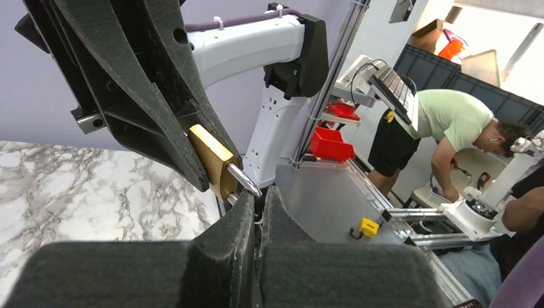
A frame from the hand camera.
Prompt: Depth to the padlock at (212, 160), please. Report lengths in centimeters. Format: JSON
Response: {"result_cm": 14.2}

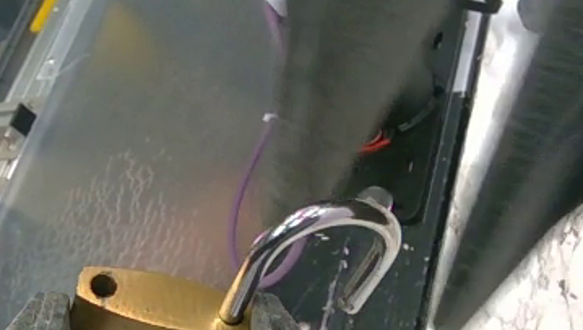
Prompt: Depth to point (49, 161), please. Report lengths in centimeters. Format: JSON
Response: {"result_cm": 74.9}

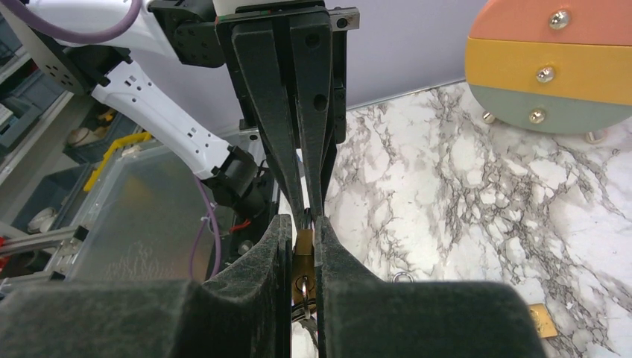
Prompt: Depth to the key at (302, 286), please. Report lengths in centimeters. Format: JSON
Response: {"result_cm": 12.1}

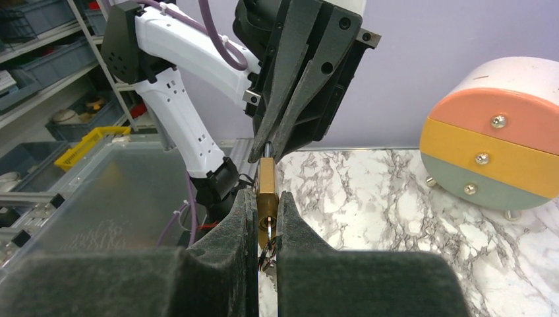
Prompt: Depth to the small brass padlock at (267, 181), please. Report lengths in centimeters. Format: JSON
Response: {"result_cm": 13.6}

